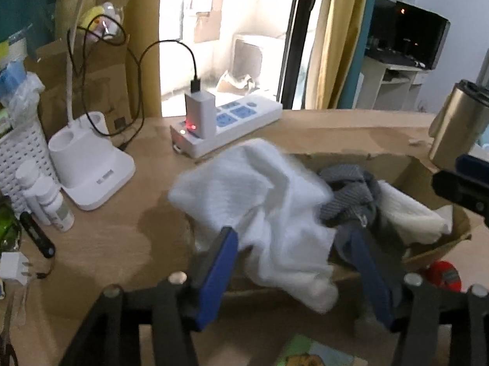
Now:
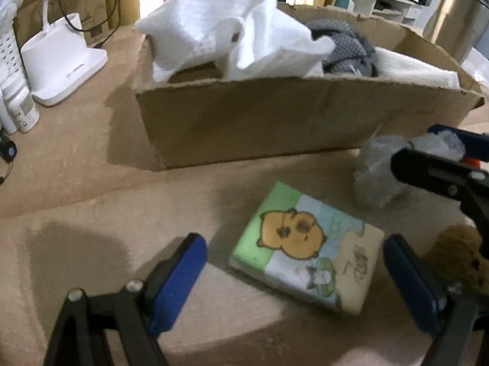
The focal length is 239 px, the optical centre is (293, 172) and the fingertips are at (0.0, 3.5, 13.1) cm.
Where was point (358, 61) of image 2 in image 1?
[365, 207]
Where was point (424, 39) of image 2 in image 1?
[426, 163]
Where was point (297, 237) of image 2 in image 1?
out of view
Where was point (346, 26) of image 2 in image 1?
[357, 170]
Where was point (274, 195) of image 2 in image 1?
[294, 343]
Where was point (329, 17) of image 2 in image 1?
[343, 163]
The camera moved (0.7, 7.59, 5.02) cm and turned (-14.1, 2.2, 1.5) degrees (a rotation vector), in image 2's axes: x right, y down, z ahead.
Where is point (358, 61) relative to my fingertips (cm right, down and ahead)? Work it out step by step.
Same point in image 1: (365, 207)
Lens distortion: too large to triangulate
Estimated depth ≈ 19.4 cm
Right of the camera ≈ 5.9 cm
Down from the camera ≈ -10.1 cm
Offset = (right, down, depth) − fingertips = (5.9, -10.1, 19.4) − (0.0, 3.5, 13.1) = (5.9, -13.6, 6.3) cm
Between the fingers? no
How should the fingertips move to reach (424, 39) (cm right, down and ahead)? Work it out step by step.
Same point in image 1: (426, 163)
Lens distortion: too large to triangulate
Estimated depth ≈ 20.8 cm
Right of the camera ≈ 14.7 cm
Down from the camera ≈ -15.0 cm
Offset = (right, down, depth) − fingertips = (14.7, -15.0, 20.8) − (0.0, 3.5, 13.1) = (14.7, -18.5, 7.7) cm
Between the fingers? no
